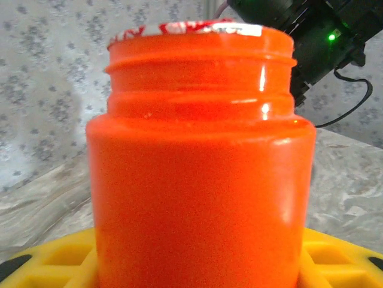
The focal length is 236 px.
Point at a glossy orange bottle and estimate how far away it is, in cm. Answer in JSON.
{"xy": [200, 180], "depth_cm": 4.5}
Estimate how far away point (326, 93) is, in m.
0.62
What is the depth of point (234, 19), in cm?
67.0
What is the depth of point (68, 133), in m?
0.49
